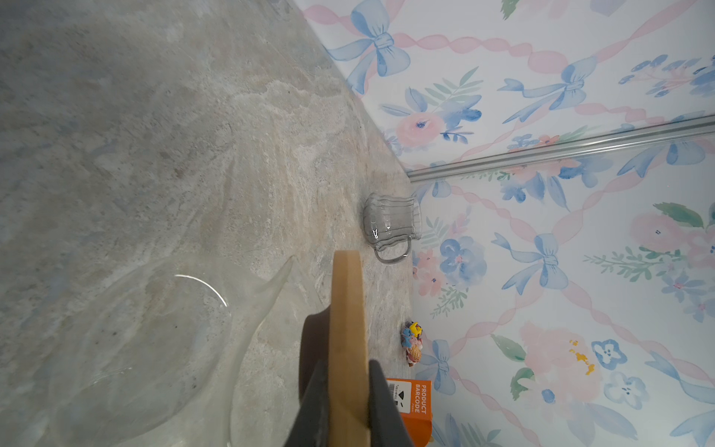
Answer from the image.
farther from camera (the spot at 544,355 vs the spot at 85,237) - The spot at 544,355
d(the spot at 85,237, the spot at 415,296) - 81 cm
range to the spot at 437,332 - 78 cm
